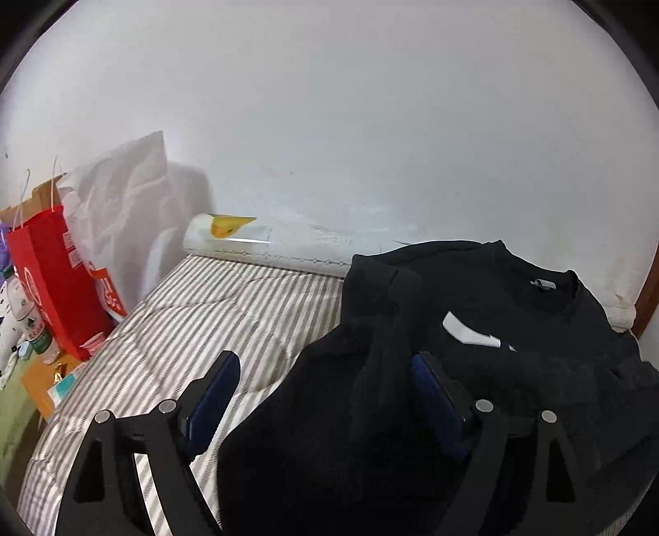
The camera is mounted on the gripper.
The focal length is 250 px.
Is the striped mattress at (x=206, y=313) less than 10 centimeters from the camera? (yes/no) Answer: no
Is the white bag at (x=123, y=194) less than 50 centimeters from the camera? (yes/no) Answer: yes
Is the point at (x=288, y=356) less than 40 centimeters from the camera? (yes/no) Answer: yes
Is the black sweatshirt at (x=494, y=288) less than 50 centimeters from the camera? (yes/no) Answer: yes
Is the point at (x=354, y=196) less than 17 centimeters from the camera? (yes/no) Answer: no
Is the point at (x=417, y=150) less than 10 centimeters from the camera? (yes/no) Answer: no
